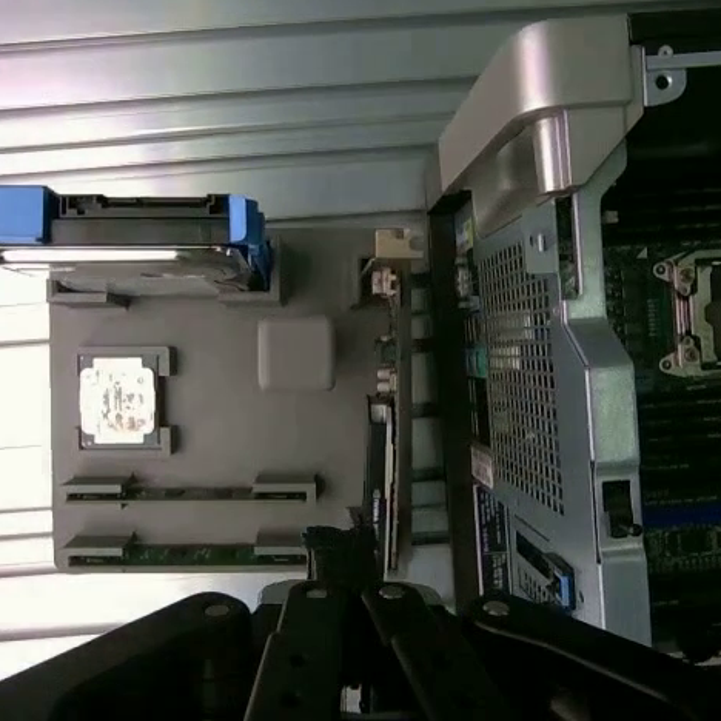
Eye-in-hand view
Question: open gripper how much for the square silver processor chip near 116,382 (mm)? Tell me briefly.
Answer: 44mm, roughly.

